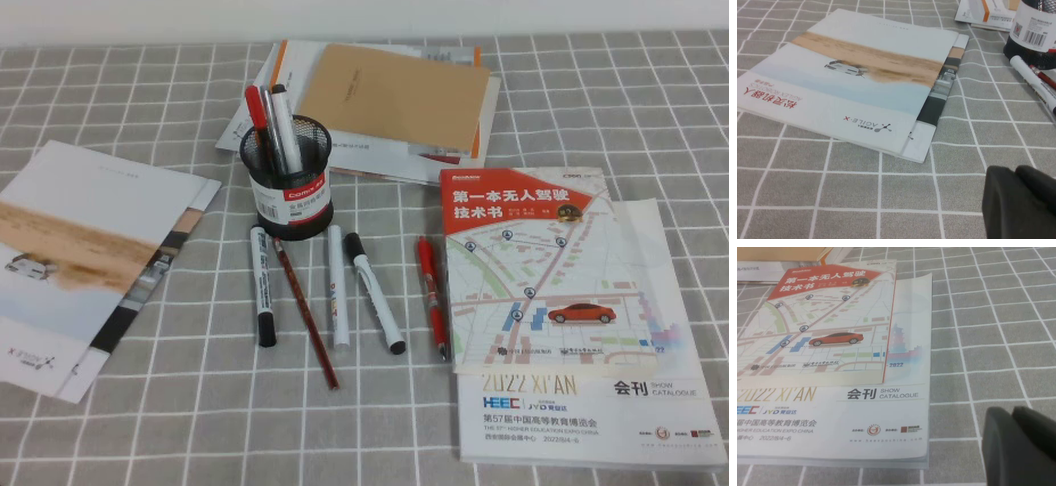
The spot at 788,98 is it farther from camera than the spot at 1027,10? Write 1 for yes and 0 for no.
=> 0
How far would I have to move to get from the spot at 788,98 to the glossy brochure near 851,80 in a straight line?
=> 7.7 cm.
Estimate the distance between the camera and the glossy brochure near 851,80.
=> 37.4 cm.
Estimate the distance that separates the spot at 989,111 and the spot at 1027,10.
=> 16.4 cm.
